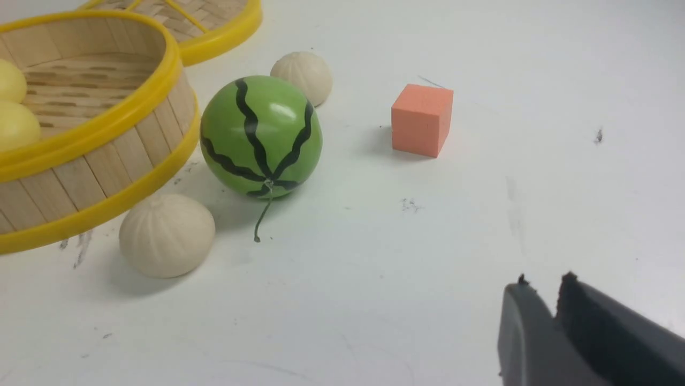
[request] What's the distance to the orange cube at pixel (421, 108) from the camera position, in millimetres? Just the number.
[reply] 324
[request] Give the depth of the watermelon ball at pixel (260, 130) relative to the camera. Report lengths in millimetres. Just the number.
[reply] 271
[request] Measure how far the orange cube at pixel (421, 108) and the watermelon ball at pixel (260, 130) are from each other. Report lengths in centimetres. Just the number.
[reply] 11.3
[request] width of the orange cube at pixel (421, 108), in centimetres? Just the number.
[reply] 4.2
